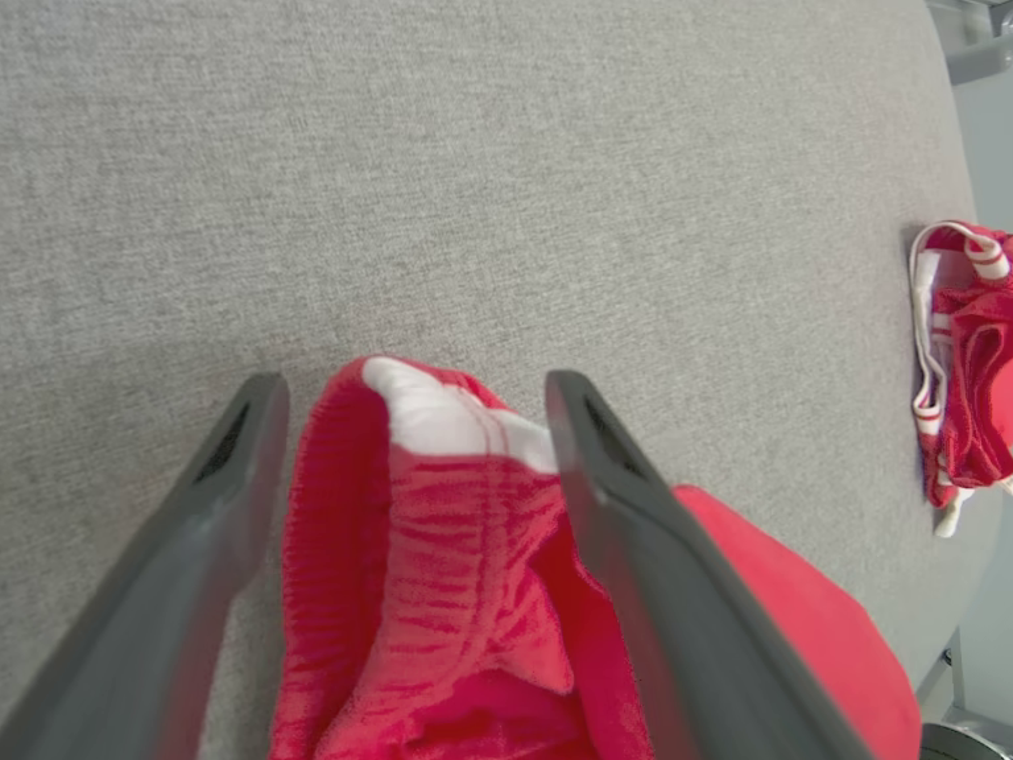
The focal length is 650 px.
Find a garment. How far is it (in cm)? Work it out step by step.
Position in the image: (982, 298)
Edge pixels: (983, 228), (986, 485)
Size in the image = sqrt((986 - 983)**2 + (485 - 228)**2) = 257 px
Physical size ~ 13.7 cm
Depth = focal length * physical size / size in the image = 650 * 13.7 / 257 = 34.6 cm
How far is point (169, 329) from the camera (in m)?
0.137
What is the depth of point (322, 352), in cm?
15.5
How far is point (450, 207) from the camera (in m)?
0.183
